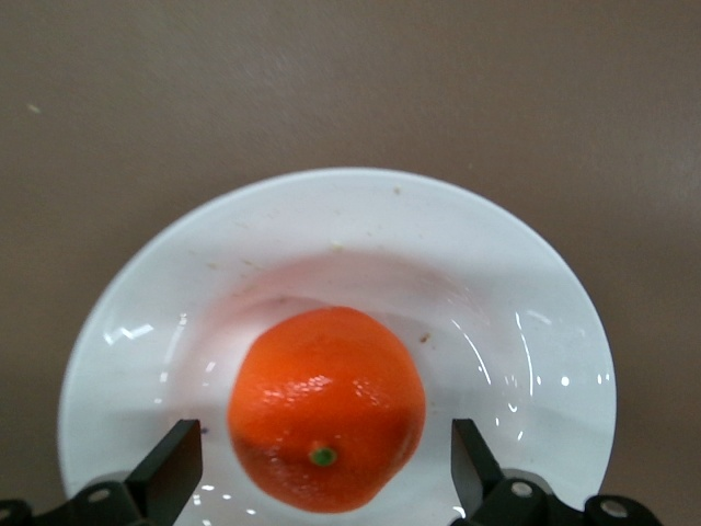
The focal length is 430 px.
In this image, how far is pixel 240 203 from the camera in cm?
15.4

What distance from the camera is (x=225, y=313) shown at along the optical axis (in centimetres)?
17.7

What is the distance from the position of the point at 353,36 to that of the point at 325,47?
12 mm

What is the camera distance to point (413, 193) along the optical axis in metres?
0.160

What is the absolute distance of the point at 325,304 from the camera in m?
0.185

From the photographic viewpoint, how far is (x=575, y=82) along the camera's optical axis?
18.3 centimetres

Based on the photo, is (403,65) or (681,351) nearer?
(403,65)

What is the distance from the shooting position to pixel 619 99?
18.6 centimetres

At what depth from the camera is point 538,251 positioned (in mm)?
165

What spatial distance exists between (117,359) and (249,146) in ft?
0.334

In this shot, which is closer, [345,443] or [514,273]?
[345,443]

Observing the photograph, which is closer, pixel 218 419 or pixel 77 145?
pixel 77 145

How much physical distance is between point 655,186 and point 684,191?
15 millimetres

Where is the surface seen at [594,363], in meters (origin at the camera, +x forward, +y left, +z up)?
(0.178, -0.101, -0.040)

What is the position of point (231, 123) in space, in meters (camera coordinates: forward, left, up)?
(0.174, 0.050, 0.060)

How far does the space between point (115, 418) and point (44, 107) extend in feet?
0.420

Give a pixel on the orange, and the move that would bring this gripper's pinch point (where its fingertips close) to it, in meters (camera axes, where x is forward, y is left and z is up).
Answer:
[328, 408], offset (-0.024, -0.002, 0.016)

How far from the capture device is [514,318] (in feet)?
0.596
